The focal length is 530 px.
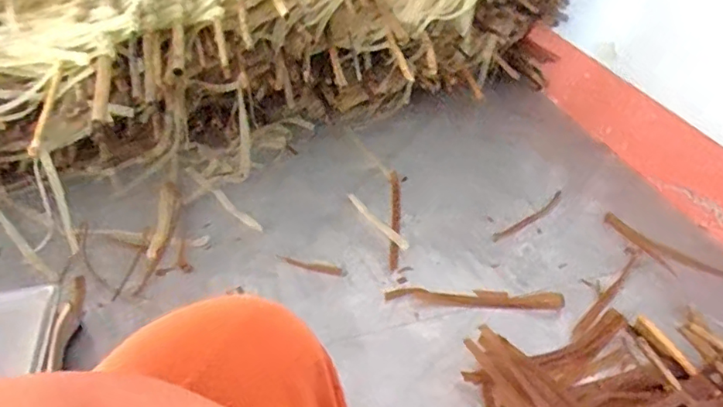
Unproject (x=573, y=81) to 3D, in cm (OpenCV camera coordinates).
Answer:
(60.3, -34.7, 151.8)

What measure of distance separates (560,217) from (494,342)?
403 mm

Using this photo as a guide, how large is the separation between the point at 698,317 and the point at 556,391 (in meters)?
0.34

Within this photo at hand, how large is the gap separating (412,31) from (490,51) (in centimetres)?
40.8

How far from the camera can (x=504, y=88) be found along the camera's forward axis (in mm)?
1583

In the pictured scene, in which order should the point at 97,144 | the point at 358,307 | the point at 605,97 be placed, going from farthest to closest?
the point at 605,97 → the point at 97,144 → the point at 358,307

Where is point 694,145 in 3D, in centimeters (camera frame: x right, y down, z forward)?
(75.0, -13.0, 120.0)

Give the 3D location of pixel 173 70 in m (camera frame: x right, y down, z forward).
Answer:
(-0.354, -0.252, 1.006)

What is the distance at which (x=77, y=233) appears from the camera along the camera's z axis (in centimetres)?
110.0

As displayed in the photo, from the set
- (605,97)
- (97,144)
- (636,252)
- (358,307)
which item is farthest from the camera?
(605,97)

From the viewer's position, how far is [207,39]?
1.05 meters

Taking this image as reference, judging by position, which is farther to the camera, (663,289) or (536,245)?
(536,245)

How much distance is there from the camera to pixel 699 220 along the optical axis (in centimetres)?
114.9

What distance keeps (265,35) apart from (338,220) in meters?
0.41

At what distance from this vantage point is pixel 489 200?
3.871 ft

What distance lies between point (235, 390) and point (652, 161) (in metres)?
1.27

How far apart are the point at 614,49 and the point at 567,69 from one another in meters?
0.22

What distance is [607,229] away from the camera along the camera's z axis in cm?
113.1

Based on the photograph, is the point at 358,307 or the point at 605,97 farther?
the point at 605,97

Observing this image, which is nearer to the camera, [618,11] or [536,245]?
[536,245]

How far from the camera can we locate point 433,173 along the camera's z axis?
1.25 metres

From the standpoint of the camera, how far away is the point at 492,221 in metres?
1.14

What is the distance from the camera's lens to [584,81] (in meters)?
1.48
